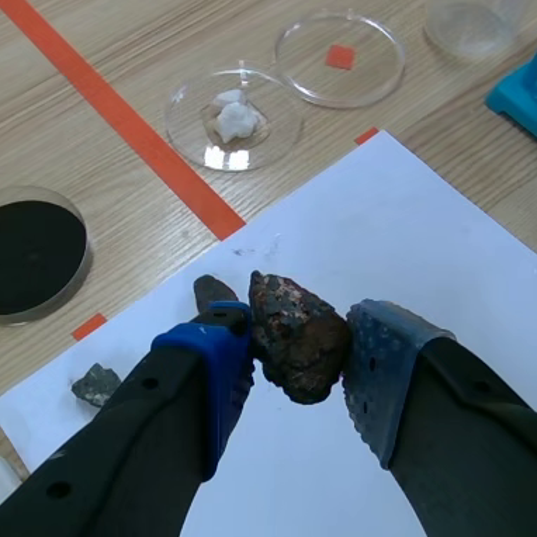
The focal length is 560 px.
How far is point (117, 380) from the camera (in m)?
0.280
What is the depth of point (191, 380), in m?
0.106
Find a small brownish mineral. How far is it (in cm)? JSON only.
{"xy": [298, 333], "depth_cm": 12.9}
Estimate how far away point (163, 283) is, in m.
0.318
